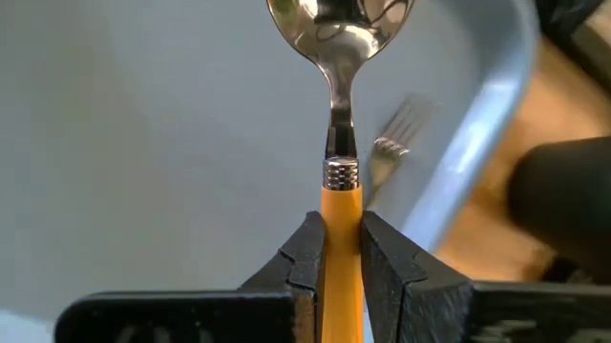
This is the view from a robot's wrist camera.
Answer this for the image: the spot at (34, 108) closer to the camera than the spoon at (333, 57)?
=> No
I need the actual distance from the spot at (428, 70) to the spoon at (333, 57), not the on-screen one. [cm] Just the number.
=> 16
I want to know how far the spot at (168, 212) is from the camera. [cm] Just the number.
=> 19
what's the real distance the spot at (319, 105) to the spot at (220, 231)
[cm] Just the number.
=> 10
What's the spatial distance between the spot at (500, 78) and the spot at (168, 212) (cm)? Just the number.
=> 25
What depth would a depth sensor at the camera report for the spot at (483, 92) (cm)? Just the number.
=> 23
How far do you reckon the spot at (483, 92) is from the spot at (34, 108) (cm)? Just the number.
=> 29
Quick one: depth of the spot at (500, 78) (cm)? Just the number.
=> 23
